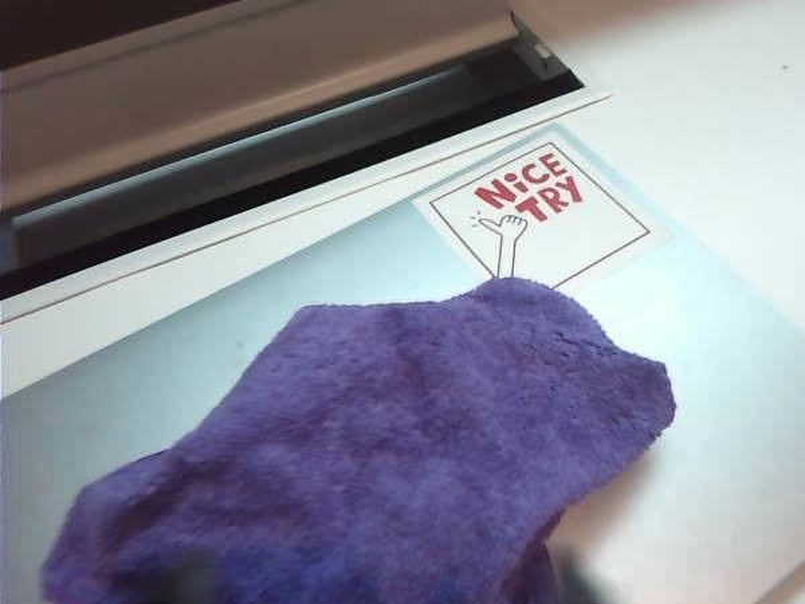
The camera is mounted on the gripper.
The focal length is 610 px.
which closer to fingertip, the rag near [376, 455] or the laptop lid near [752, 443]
the rag
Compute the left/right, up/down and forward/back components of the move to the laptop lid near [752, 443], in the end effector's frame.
13.0 cm to the right; 7.8 cm down; 12.4 cm forward
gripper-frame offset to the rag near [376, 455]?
1.2 cm to the left; 5.2 cm down; 8.5 cm forward
